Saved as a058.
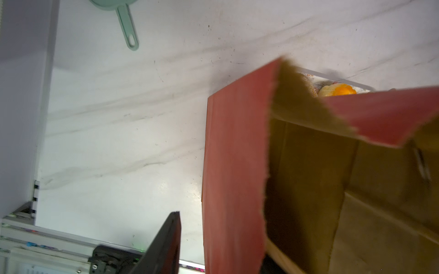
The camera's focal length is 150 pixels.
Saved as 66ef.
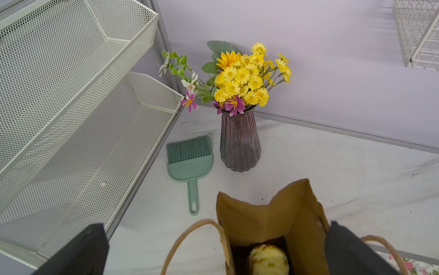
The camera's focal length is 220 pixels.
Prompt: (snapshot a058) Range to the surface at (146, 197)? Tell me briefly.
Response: The depth is 34.7cm.

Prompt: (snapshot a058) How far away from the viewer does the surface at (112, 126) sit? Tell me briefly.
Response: Somewhere near 33.1cm.

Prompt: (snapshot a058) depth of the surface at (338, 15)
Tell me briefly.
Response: That's 31.6cm.

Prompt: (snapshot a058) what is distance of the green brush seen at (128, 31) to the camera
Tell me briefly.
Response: Looks like 31.0cm.

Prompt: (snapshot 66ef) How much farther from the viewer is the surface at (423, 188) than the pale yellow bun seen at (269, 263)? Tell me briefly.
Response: It's 11.3cm deeper.

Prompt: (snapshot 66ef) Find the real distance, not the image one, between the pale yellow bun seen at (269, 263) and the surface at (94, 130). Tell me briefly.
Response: 39.0cm

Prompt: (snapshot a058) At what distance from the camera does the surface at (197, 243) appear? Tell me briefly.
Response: The camera is 35.8cm from the surface at (197, 243).

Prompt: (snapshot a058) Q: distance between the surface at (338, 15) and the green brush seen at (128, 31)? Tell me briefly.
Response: About 43.0cm.

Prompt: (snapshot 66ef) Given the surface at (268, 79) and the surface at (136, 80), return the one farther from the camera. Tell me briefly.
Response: The surface at (136, 80) is the farther one.

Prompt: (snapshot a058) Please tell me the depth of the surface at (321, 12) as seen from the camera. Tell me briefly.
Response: The camera is 31.5cm from the surface at (321, 12).

